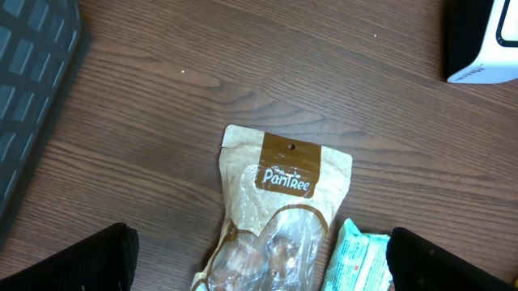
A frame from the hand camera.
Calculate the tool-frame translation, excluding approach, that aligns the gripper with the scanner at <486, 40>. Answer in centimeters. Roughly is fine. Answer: It's 24 cm to the right and 5 cm up.
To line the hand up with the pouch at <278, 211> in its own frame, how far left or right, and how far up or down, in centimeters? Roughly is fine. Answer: In the gripper's own frame, pointing the fingers straight at the pouch at <278, 211> calls for a shift of 2 cm to the right and 12 cm down.
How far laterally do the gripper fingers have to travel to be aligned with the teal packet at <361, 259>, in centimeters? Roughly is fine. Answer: It's 11 cm to the right.
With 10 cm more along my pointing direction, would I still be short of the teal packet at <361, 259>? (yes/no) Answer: Yes
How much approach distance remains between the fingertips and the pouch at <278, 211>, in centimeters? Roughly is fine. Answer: 15 cm or so.
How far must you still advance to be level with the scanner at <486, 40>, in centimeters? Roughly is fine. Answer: Still 22 cm.
